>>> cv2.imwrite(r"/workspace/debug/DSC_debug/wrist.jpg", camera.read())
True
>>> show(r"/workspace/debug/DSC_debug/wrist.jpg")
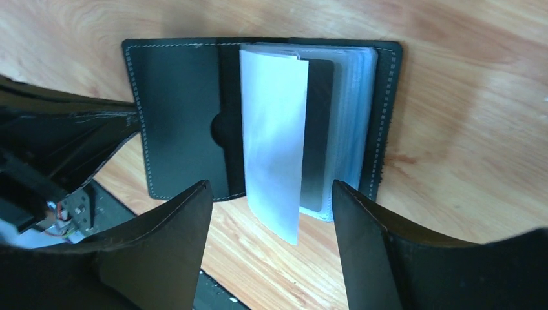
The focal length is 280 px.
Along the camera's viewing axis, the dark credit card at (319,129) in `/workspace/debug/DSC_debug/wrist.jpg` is 13.6 centimeters out.
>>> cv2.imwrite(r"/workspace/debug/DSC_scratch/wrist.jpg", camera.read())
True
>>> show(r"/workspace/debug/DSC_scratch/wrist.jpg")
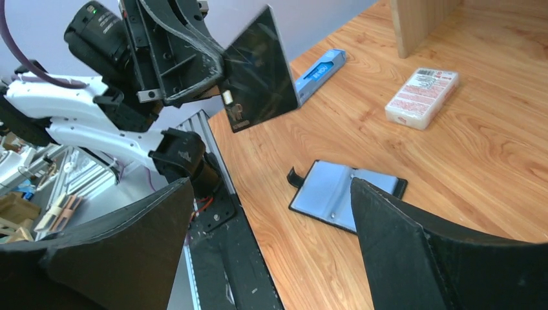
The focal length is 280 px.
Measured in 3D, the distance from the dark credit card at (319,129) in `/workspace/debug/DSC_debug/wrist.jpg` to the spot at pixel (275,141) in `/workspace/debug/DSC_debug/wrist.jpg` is 2.5 centimeters.
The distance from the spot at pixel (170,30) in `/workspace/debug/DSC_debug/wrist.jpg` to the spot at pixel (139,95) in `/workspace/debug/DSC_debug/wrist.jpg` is 5.3 centimeters.
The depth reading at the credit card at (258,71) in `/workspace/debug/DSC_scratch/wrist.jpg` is 15.8 centimeters.
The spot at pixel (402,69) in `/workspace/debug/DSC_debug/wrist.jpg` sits 12.8 centimeters from the camera.
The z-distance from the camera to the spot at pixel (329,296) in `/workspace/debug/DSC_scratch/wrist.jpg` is 35.1 centimeters.
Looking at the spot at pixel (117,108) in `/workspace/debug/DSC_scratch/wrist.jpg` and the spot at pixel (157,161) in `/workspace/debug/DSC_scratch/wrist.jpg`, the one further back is the spot at pixel (157,161) in `/workspace/debug/DSC_scratch/wrist.jpg`.
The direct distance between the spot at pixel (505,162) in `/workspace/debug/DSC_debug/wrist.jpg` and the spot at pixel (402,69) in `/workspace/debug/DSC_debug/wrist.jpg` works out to 6.1 centimeters.
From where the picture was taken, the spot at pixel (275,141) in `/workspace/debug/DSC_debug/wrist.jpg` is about 14.8 centimeters away.
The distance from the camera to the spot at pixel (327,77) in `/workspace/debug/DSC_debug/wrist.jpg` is 12.5 centimeters.
